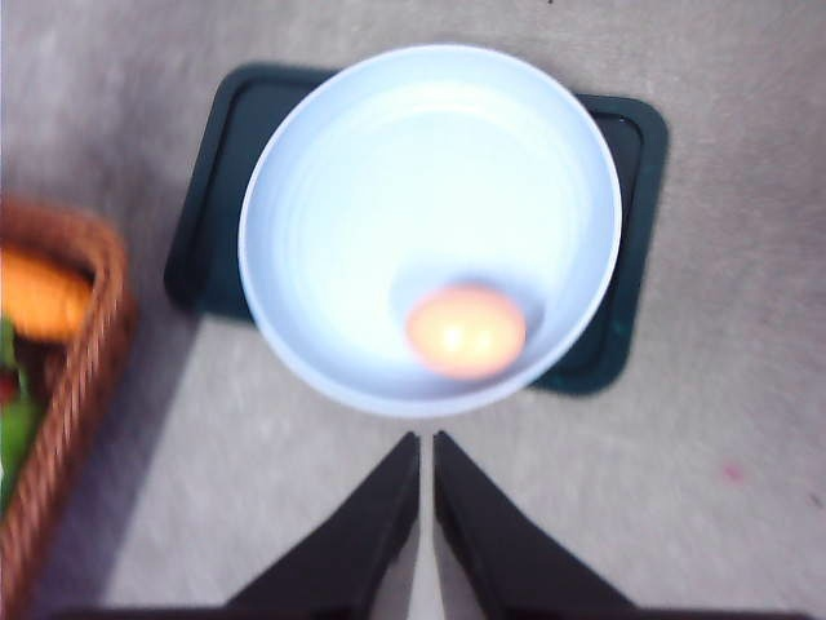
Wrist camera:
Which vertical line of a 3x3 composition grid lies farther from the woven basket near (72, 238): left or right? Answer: Right.
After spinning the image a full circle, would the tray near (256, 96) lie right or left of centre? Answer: Left.
